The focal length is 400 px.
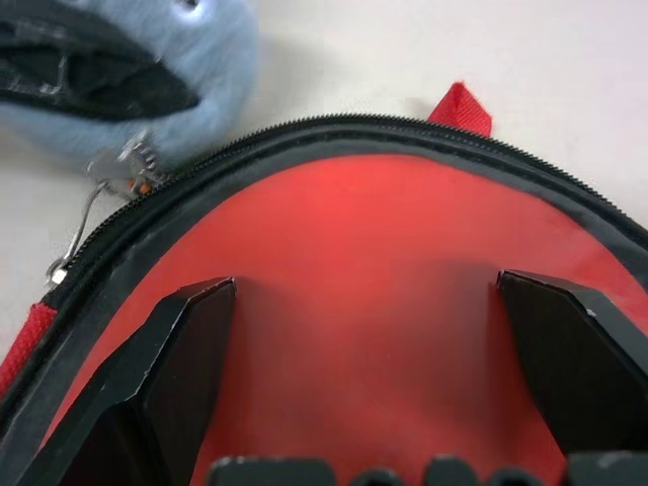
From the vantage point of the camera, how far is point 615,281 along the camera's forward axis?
104mm

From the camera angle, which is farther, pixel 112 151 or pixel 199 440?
pixel 112 151

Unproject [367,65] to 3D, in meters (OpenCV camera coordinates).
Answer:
(0.020, -0.073, 0.163)

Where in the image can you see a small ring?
(84, 219)

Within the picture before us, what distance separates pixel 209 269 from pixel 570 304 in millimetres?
80

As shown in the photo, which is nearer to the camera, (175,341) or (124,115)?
(175,341)

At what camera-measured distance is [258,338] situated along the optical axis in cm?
9.5

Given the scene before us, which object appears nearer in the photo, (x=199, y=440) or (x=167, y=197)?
(x=199, y=440)

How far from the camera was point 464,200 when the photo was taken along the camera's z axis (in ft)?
0.374

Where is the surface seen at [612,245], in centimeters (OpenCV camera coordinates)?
(8.1, 0.0, 10.9)

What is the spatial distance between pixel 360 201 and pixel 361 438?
60mm

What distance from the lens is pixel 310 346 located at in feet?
0.308

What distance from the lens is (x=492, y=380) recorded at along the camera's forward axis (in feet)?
0.297

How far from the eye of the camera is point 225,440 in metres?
0.085

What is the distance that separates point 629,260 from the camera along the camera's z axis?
4.21 inches

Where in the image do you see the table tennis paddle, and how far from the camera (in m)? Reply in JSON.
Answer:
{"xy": [385, 282], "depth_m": 0.101}

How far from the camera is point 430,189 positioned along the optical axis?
4.54 inches

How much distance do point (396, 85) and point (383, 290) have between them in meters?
0.096

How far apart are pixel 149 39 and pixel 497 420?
0.409 ft
